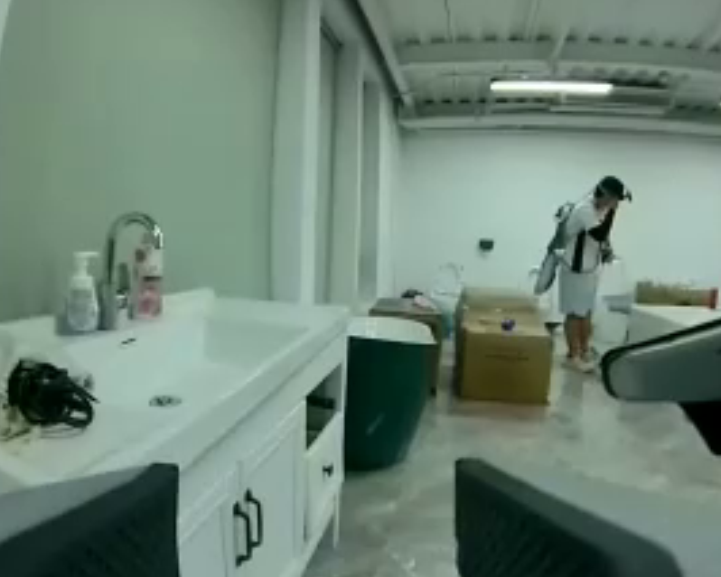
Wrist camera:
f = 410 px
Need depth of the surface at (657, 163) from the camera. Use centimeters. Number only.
415.3

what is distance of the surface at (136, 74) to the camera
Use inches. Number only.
40.7

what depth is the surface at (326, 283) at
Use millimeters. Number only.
2980

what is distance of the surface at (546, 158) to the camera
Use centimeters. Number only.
437.8

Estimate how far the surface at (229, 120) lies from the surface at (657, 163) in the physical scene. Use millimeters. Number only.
4835

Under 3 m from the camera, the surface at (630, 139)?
No

